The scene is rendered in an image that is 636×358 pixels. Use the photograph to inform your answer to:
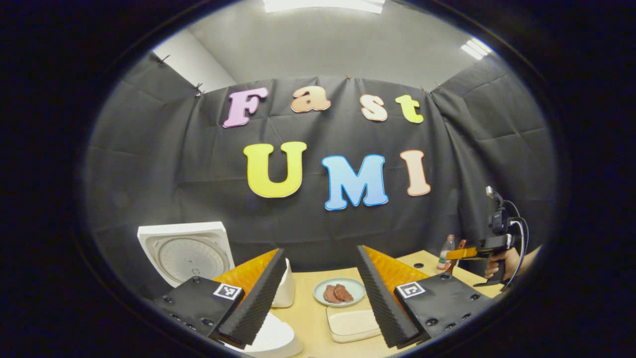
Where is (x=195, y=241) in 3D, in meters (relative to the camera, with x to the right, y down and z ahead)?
(-0.304, 0.171, 0.275)

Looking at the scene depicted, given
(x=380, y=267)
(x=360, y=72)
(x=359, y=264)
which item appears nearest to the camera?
(x=380, y=267)

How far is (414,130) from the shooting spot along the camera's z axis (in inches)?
33.96

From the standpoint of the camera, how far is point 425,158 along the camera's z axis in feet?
2.751

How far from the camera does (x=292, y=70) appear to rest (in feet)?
5.889

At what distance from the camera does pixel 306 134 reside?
33.78 inches

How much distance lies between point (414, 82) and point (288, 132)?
2.518 m

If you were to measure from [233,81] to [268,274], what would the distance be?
2.853 metres

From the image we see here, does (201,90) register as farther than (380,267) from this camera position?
Yes

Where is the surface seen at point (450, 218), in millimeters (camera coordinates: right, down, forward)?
(758, 246, 658)

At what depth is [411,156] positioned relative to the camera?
0.837 m

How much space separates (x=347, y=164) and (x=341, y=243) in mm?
490

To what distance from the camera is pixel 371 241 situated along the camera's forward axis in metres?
0.802

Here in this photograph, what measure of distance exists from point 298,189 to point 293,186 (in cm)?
3.1

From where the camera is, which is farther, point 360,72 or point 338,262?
point 360,72

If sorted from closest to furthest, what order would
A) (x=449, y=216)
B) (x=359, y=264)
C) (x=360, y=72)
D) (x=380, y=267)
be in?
(x=380, y=267) → (x=359, y=264) → (x=449, y=216) → (x=360, y=72)

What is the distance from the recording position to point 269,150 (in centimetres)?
82.3

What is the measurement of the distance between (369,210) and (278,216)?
19.33 inches

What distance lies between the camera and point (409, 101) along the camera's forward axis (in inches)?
34.24

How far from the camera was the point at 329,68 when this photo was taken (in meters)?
1.769

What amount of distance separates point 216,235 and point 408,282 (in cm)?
40.9

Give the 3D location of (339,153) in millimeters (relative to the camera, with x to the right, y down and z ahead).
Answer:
(110, -168, 850)

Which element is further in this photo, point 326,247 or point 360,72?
point 360,72
